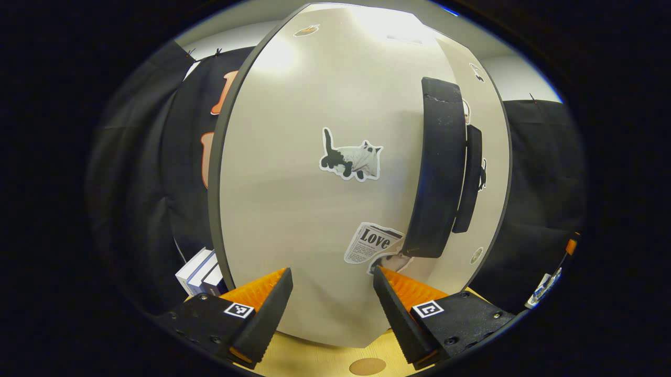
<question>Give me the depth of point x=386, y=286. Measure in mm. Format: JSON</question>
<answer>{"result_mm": 100}</answer>
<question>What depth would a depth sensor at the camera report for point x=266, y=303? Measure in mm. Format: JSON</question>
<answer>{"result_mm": 77}</answer>
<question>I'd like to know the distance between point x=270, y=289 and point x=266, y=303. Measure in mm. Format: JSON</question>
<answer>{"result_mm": 19}</answer>
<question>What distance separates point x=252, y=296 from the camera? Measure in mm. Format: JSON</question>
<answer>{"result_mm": 81}</answer>
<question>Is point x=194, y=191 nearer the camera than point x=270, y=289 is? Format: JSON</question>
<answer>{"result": false}</answer>
